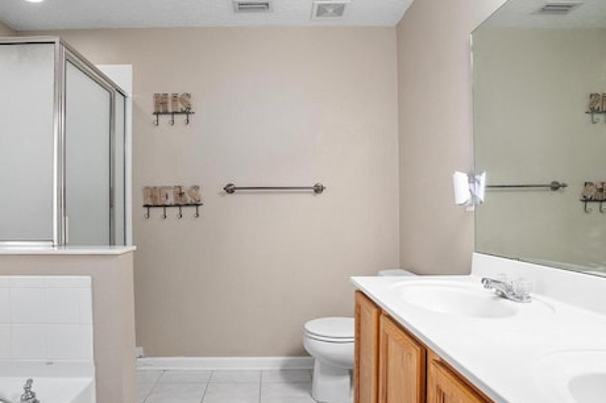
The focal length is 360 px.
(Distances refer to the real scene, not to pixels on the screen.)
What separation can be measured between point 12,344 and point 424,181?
7.47 feet

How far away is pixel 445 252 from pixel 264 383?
1.42 meters

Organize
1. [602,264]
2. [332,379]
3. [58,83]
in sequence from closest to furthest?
[602,264], [58,83], [332,379]

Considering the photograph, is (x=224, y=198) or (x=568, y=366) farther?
(x=224, y=198)

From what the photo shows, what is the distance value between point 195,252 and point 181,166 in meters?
0.63

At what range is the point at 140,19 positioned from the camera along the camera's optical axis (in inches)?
95.6

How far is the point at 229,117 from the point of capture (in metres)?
2.56

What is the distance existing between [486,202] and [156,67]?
7.50 feet

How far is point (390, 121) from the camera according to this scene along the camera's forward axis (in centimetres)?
267

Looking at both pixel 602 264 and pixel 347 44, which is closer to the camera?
pixel 602 264

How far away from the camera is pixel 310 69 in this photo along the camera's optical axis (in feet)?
8.62

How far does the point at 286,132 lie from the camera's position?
2.59 m

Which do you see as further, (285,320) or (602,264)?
(285,320)

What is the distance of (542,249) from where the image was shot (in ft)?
4.31

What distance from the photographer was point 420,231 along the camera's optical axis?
229cm

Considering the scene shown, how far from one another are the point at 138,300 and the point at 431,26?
2588 millimetres

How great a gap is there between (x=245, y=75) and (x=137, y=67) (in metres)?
0.79

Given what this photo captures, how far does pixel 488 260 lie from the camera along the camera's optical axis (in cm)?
157

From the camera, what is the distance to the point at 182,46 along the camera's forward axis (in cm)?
255

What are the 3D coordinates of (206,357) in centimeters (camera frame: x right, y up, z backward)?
(-71, -113, -247)

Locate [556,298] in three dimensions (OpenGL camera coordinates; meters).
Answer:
(0.80, -0.31, -1.21)

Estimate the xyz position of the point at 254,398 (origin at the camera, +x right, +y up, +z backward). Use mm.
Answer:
(-301, -1206, -2107)

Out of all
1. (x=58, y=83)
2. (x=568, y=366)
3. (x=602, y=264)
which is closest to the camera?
(x=568, y=366)
